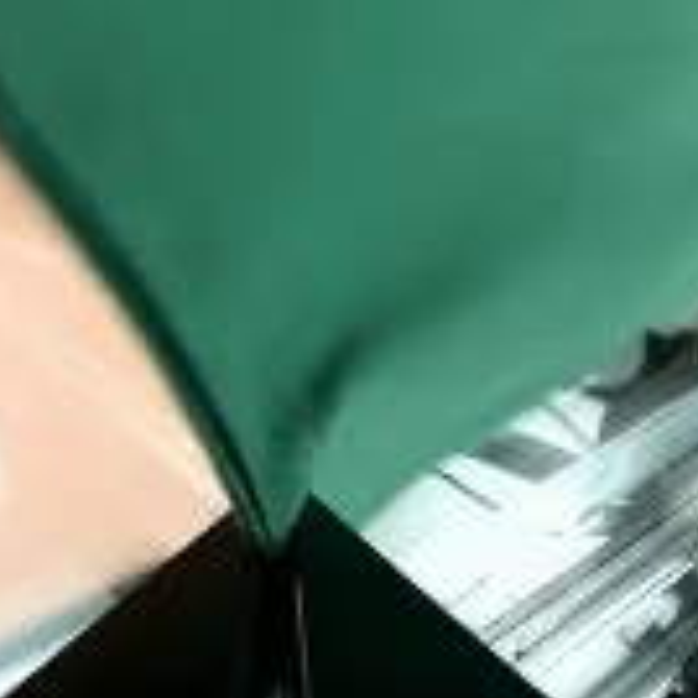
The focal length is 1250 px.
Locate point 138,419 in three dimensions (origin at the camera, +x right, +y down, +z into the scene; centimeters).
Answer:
(-5.1, 1.7, 30.3)

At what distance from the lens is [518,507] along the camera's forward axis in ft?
1.544

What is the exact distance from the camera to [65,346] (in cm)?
27.3

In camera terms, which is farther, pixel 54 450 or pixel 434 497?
pixel 434 497

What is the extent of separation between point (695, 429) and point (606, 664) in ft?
0.566

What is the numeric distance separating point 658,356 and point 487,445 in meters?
0.138

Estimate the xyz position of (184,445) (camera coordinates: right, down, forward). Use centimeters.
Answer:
(-4.2, 2.5, 32.1)

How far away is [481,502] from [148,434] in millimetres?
174

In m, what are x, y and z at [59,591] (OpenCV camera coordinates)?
(-0.073, 0.061, 0.313)

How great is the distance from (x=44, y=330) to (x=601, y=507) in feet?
1.096

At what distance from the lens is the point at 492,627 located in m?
0.524

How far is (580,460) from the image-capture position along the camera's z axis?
19.44 inches

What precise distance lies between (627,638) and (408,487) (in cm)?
32.4

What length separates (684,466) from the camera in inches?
24.25

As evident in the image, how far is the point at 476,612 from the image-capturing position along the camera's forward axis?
49.8 cm

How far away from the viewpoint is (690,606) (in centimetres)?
73.3

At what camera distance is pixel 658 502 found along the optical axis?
61.0cm

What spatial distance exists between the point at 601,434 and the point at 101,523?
25.1 cm

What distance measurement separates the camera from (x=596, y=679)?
0.685m
